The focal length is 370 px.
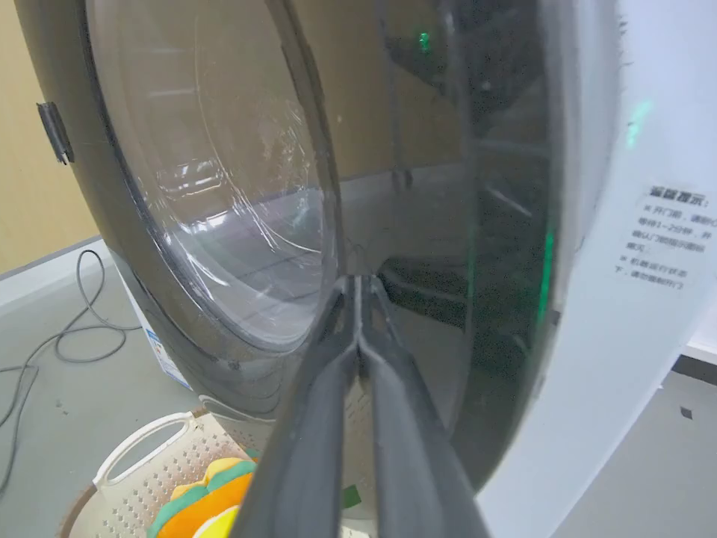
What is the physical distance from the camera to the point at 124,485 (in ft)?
1.300

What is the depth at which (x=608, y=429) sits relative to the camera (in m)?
0.237

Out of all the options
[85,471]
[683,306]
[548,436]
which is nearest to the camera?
[683,306]

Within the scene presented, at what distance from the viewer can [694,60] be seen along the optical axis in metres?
0.134

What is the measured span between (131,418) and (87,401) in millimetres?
108

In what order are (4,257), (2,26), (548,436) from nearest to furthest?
(548,436) < (2,26) < (4,257)

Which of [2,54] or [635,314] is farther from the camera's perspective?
[2,54]

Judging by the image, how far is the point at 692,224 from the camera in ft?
0.526

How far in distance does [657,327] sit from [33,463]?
0.814 m

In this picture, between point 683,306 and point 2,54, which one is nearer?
point 683,306

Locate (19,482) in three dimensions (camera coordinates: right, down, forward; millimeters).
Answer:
(-522, 328, 523)

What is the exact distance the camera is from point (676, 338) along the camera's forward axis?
188 mm

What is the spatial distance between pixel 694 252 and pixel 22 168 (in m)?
1.172

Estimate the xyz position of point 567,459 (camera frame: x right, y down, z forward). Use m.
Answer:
(0.154, 0.140, 0.268)

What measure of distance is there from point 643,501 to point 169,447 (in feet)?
2.128

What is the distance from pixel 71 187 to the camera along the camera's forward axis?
92.2 centimetres

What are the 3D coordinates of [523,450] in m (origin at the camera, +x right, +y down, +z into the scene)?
(0.129, 0.142, 0.285)

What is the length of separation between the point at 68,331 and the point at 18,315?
7.04 inches

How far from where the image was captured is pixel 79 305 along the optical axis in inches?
34.54

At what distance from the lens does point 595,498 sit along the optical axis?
20.18 inches

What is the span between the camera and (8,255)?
2.794 feet

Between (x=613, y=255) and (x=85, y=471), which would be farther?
(x=85, y=471)

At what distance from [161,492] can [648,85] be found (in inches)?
22.64
